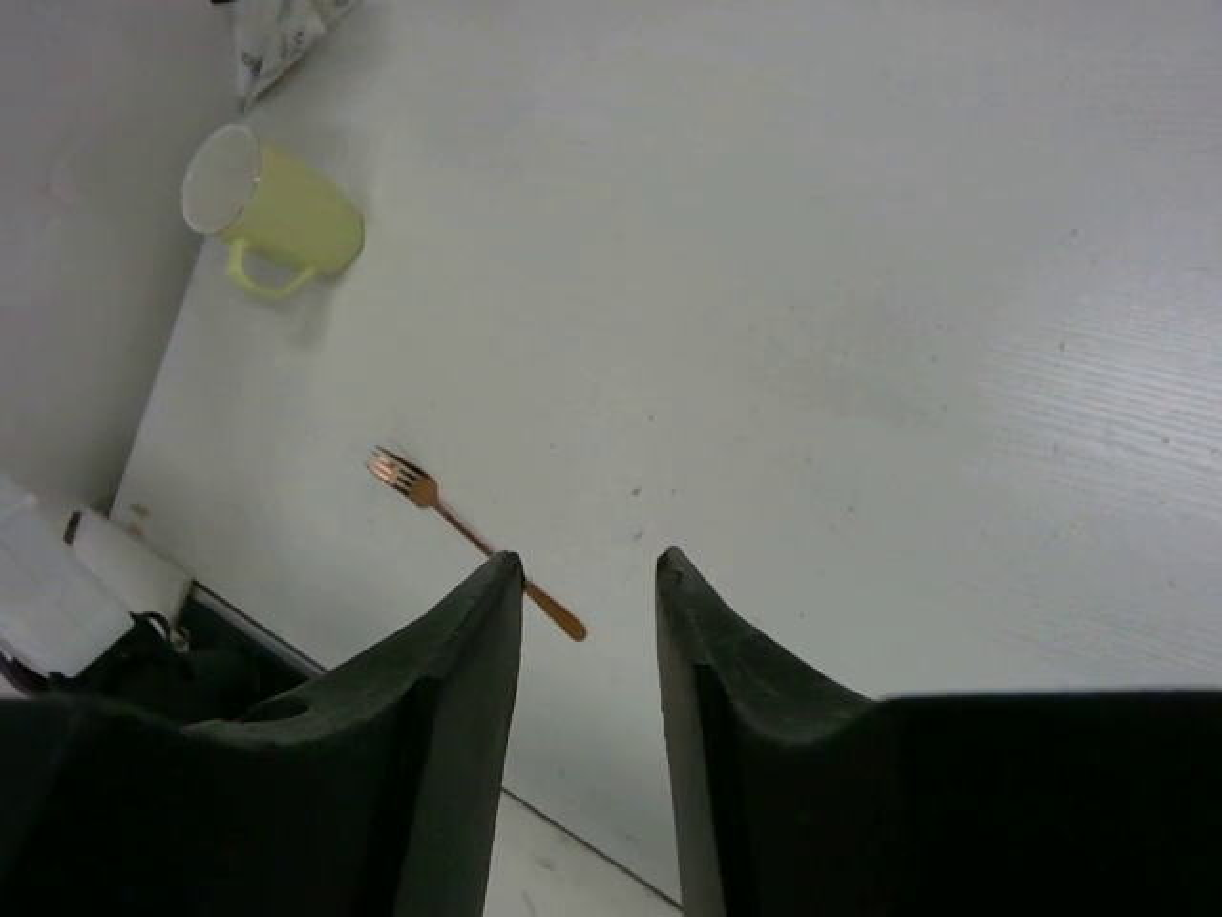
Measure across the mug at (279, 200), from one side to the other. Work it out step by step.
Real span ≈ 8.7 cm
Edge pixels: (229, 250), (312, 168)
Span in pixels = √((312 - 229)² + (250 - 168)²) = 117 px
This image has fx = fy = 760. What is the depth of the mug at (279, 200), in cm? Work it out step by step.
Depth = focal length · real span / span in pixels = 760 · 8.7 / 117 = 56.5 cm
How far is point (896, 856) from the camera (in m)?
0.034
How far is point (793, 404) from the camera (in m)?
0.429
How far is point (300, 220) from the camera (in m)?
0.554
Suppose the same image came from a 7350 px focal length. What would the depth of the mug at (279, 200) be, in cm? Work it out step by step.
Depth = focal length · real span / span in pixels = 7350 · 8.7 / 117 = 546.5 cm
